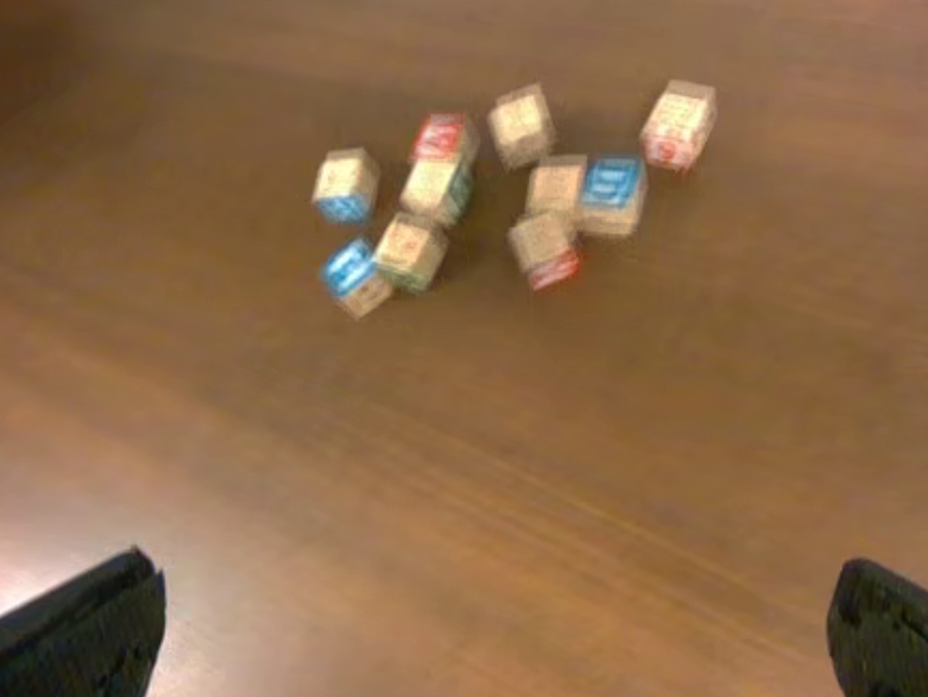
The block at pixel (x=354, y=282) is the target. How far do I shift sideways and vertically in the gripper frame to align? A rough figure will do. 9 centimetres left / 8 centimetres down.
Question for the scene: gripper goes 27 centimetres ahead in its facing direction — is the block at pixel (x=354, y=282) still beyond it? Yes.
